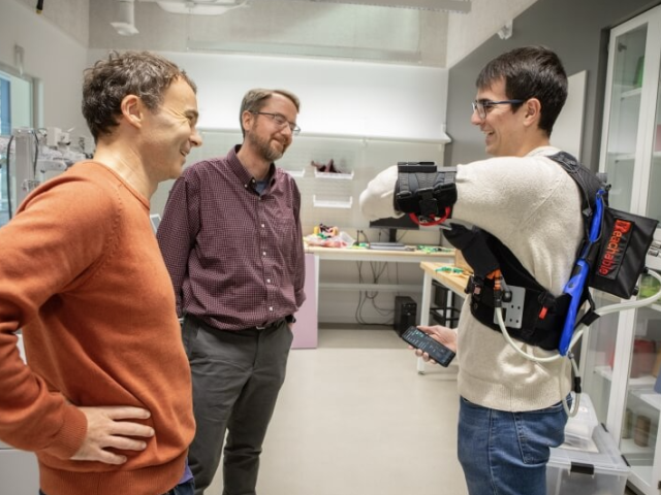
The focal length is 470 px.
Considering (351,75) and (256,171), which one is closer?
(256,171)

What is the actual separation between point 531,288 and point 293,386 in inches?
107

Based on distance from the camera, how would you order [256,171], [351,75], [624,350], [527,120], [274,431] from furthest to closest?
1. [351,75]
2. [274,431]
3. [624,350]
4. [256,171]
5. [527,120]

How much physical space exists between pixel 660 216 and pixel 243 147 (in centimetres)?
197

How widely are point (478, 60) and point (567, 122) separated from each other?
5.61ft

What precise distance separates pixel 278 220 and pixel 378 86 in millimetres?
3637

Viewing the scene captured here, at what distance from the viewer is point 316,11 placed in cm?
509

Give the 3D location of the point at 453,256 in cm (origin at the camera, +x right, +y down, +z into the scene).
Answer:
(118, 8, 450)

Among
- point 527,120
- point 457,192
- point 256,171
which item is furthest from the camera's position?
point 256,171

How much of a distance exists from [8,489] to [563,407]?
180cm

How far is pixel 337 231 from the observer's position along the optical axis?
16.0 ft

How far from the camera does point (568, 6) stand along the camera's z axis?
280cm

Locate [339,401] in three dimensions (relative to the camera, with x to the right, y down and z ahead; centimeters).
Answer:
(6, 106, 324)

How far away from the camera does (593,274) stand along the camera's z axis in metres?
1.00

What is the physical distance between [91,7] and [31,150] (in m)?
3.84

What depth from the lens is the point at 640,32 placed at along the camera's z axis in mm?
2361

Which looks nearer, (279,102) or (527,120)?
(527,120)

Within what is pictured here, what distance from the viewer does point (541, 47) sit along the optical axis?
104cm

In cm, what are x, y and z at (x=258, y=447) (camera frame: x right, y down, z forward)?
(-28, 79, 185)

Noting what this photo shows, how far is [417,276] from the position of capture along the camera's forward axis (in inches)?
209

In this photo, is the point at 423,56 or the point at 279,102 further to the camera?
the point at 423,56

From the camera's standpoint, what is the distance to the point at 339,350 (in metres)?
4.34

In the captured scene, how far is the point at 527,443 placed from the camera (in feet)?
3.32
